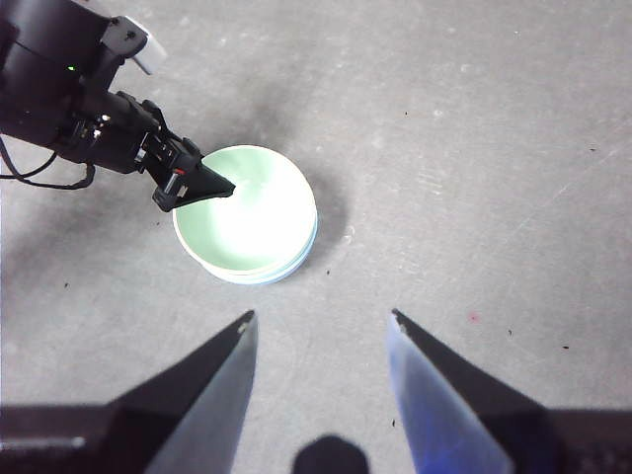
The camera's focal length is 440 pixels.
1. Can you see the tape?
Nope.
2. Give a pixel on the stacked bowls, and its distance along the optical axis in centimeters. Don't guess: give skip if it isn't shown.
[252, 207], 50.0 cm
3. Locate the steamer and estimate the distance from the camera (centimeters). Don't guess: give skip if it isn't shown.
skip
